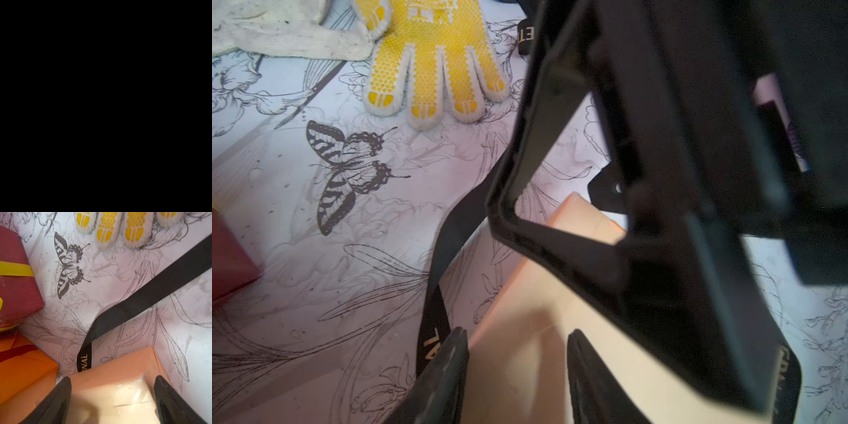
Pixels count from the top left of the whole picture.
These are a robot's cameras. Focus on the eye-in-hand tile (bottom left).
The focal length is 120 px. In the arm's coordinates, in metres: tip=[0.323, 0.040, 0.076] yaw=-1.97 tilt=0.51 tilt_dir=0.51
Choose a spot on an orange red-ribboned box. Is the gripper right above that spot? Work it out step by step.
Orange red-ribboned box: pixel (0, 377)
Going straight down, the gripper lands at: (134, 348)
Offset right in the image ≈ -0.163 m
Offset up in the image ≈ -0.038 m
Image right, in the arm's axes = (cos(yaw), sin(yaw)) = (cos(-1.97), sin(-1.97)) = (-0.389, -0.921)
Image up, in the arm's axes = (-sin(yaw), cos(yaw)) = (0.921, -0.389)
Move = offset right × image right + offset up × image up = -0.163 × (-0.389, -0.921) + (-0.038) × (0.921, -0.389) = (0.028, 0.165) m
Target = tip + move = (0.323, 0.040) + (0.028, 0.165) = (0.351, 0.205) m
Distance to move = √(0.028² + 0.165²) = 0.167 m
Lined up (within 0.02 m)? 0.167 ≥ 0.02, so no
